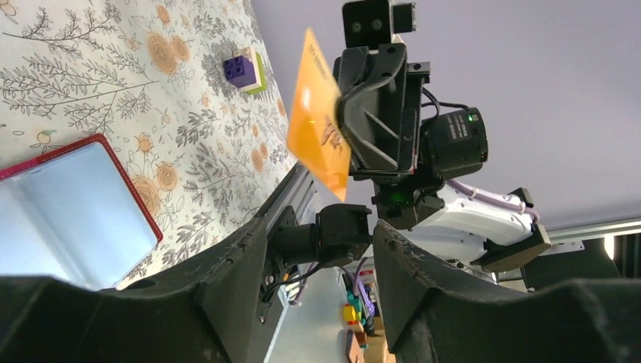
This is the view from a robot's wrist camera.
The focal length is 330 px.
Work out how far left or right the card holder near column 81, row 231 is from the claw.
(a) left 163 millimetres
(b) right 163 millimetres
a
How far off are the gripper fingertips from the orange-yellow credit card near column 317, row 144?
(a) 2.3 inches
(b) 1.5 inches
b
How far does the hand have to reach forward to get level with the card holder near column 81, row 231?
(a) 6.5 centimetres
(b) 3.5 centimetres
b
